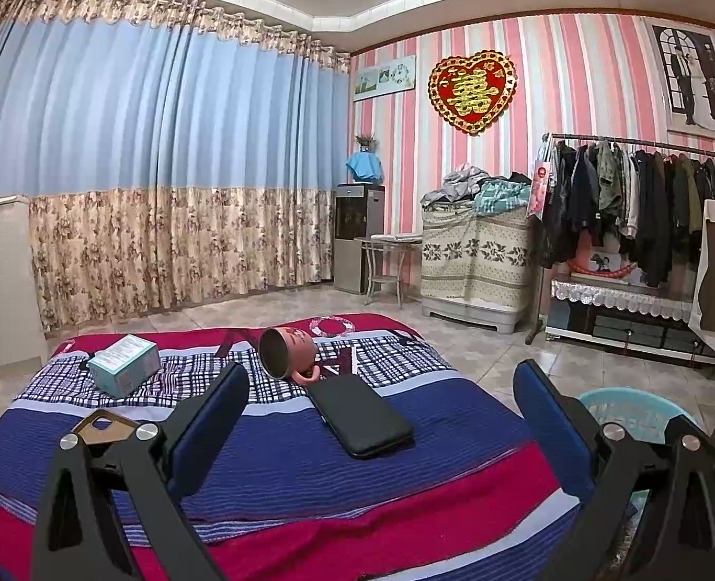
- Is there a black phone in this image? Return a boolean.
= true
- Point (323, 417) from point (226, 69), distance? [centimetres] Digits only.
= 283.4
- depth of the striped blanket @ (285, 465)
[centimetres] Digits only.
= 29.7
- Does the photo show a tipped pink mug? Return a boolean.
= true
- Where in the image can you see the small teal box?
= (124, 366)
